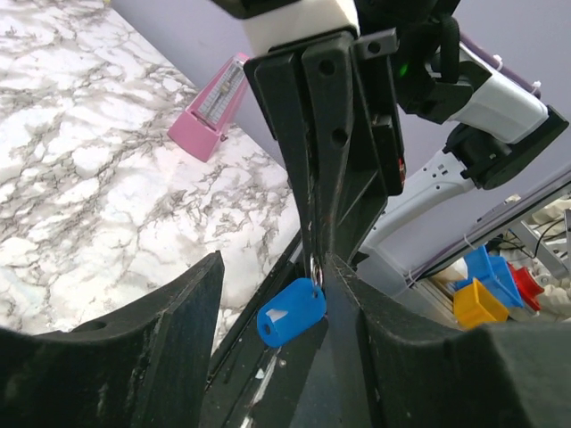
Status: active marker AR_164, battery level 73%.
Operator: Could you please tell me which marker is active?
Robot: The active marker is AR_164.
Operator: distance from camera to the point near 214,116 (mm)?
Robot: 658 mm.
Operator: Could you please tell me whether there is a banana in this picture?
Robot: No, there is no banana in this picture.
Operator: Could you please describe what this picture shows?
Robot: A black and white robot arm reaches over the edge of a marble-patterned table near a small blue object, with a pink object further back on the table and colourful containers off to the right.
Operator: Using depth, how far is point 106,19 from the point near 214,116 (mm)?
Robot: 407 mm.
Operator: How much distance separates the camera from point 106,19 (mm)?
Robot: 793 mm.
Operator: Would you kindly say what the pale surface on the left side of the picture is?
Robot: A white marble-patterned tabletop
